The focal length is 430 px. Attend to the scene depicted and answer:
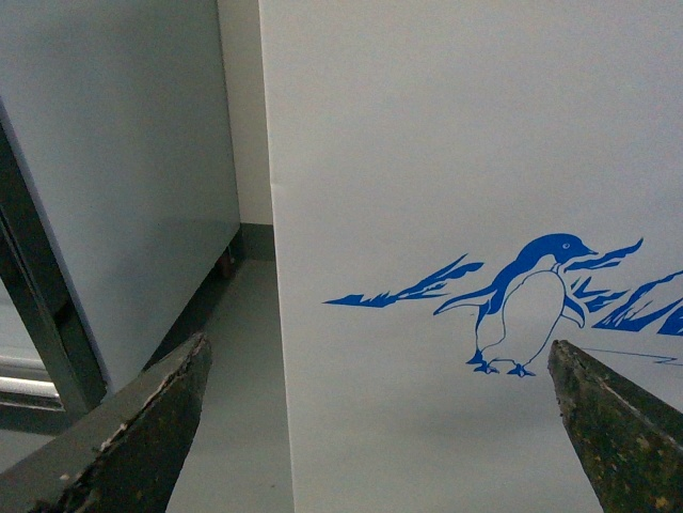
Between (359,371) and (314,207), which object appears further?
(359,371)

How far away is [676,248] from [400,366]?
213 millimetres

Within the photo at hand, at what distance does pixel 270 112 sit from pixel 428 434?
0.316 metres

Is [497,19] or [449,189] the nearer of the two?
[497,19]

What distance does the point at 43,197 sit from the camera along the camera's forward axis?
1.476 ft

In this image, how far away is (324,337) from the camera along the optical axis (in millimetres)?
361

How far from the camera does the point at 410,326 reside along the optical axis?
1.123 feet

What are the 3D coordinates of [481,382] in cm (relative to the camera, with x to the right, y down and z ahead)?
(12.0, 10.1, 36.1)

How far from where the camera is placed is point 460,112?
249mm

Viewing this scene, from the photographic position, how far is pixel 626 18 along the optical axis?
216mm

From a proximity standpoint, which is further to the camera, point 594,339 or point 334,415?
point 334,415

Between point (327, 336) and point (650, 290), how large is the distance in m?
0.241

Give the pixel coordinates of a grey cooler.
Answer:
(118,192)

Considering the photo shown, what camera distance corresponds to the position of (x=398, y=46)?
0.235m

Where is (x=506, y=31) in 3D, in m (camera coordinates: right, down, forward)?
(0.088, -0.123, 0.225)

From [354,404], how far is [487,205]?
0.220 metres

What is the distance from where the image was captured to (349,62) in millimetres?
242

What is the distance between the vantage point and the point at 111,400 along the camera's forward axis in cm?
7.4
